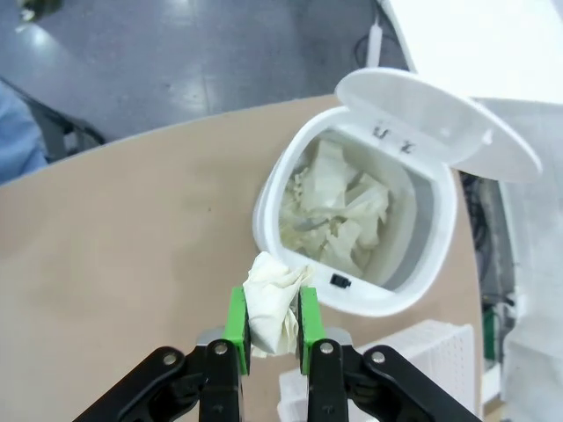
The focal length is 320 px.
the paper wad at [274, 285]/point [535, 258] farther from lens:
point [535, 258]
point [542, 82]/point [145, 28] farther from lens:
point [145, 28]
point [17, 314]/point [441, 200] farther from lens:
point [17, 314]
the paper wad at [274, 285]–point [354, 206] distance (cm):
16
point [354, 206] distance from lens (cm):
28
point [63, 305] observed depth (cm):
29
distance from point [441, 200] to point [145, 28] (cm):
144
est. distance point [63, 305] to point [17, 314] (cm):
8
